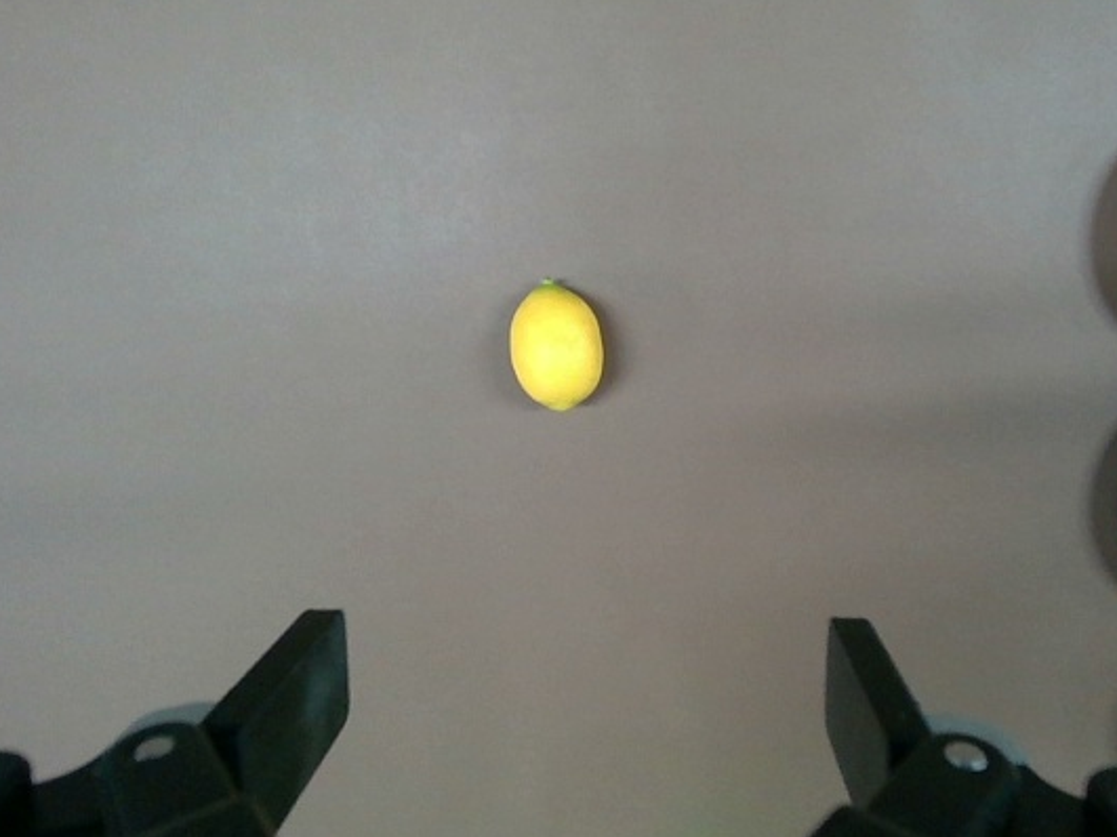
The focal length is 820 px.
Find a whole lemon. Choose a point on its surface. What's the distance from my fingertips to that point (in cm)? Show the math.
Where the fingertips would meet: at (588, 658), depth ≈ 16.4 cm
Whole lemon: at (556, 331), depth ≈ 53.0 cm
Ahead = object depth - fingertip depth = 53.0 - 16.4 = 36.6 cm
Right of the fingertips ≈ -4.4 cm
Down from the fingertips ≈ -7.4 cm
Total distance = sqrt(ahead^2 + right^2 + down^2) = sqrt(36.6^2 + (-4.4)^2 + (-7.4)^2) = 37.6 cm
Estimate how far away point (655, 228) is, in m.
0.57
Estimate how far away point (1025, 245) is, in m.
0.57
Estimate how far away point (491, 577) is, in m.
0.61
